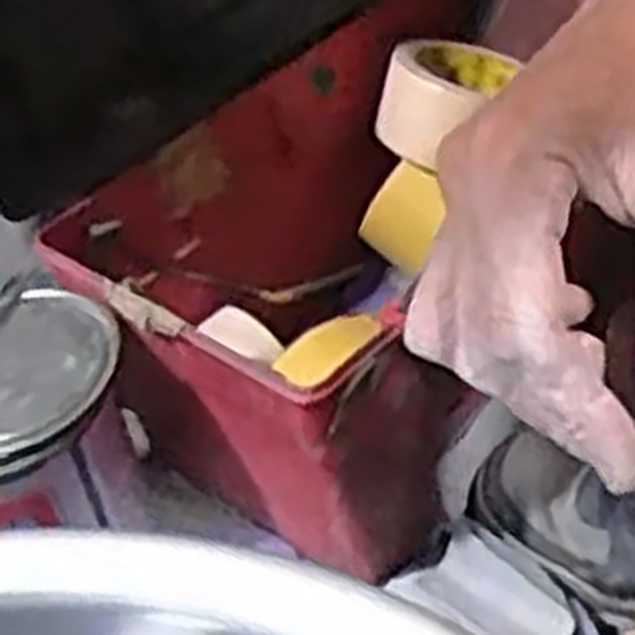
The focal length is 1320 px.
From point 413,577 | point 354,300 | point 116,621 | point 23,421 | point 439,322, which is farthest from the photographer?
point 354,300

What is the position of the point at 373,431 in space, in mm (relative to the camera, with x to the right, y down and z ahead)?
(25, 51, 603)

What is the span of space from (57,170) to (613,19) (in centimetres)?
37.4

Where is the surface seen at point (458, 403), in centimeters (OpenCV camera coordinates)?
(6.8, 4.1, 64.1)

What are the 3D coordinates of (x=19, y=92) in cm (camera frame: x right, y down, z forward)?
(-14.1, -10.7, 62.8)

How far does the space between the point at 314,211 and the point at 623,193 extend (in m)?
0.445

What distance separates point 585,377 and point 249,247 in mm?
432

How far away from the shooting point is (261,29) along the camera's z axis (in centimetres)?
71.4

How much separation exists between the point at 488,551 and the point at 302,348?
13.6cm

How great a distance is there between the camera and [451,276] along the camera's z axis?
0.360 m

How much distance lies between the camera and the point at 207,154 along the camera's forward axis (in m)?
0.705

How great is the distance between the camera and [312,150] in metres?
0.756

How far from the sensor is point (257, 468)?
0.651 meters

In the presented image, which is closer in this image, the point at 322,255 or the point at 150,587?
the point at 150,587

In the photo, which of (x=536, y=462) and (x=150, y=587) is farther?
(x=536, y=462)

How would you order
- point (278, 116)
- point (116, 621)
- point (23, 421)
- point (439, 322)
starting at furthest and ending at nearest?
1. point (278, 116)
2. point (23, 421)
3. point (116, 621)
4. point (439, 322)

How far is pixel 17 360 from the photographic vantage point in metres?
0.620

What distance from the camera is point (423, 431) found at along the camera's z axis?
637mm

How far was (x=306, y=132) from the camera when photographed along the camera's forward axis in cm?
75.0

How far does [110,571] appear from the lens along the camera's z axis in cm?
40.5

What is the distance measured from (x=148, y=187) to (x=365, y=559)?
218 millimetres

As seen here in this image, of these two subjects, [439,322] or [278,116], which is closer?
[439,322]

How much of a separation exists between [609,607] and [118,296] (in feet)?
0.893
